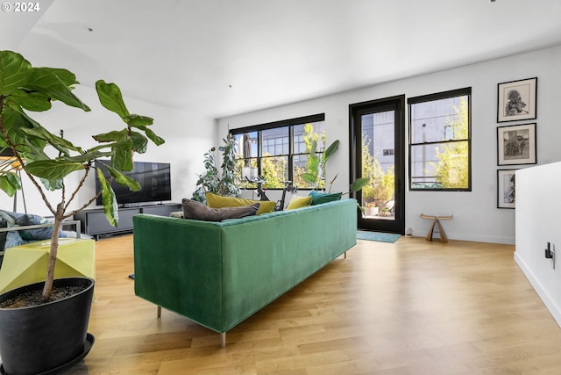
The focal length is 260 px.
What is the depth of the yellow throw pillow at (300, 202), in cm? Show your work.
Opposite edges: (288, 204), (311, 200)
True size ≈ 23.6 cm
Size in pixels = √((311 - 288)² + (204 - 200)²) = 23 px
Distance = focal length × true size / size in pixels = 260 × 23.6 / 23 = 266.8 cm
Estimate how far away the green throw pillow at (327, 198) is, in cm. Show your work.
Opposite edges: (310, 197), (342, 194)
True size ≈ 35.1 cm
Size in pixels = √((342 - 310)² + (197 - 194)²) = 32 px
Distance = focal length × true size / size in pixels = 260 × 35.1 / 32 = 285.2 cm
